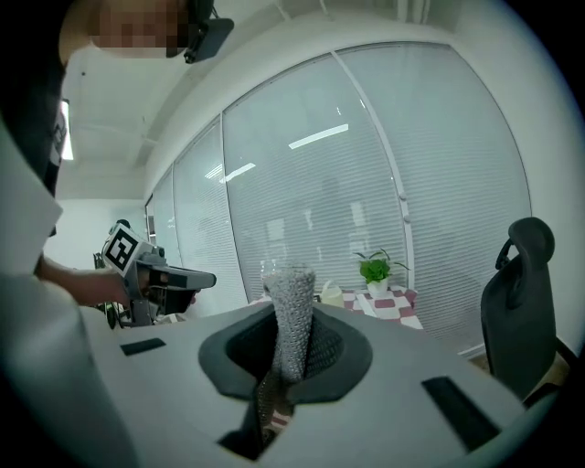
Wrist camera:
Prompt: What's the distance to the cream drink container located at (332, 293) from the camera position? No need to be exact.
Response: Approx. 35cm

Prompt: the surface at (336, 116) or the surface at (204, 175) nearer to camera
Response: The surface at (336, 116)

Prompt: closer to camera: the surface at (263, 111) or the surface at (374, 239)?
Response: The surface at (374, 239)

Prompt: Who's farther from the camera here, the surface at (361, 186) or the surface at (206, 136)?
Response: The surface at (206, 136)

Prompt: How far is the cream drink container located at (332, 293) from the surface at (263, 111)? No need to be exact.
Response: Approx. 122cm

Prompt: Depth to the surface at (388, 252), please. No need to be exact.
Response: Approx. 62cm

Prompt: how far between the surface at (361, 186) and the surface at (336, 116)
No need to be exact.
Response: Approx. 46cm

Prompt: What's the spatial distance between the surface at (388, 252) and the surface at (206, 136)? No need to be exact.
Response: Approx. 185cm

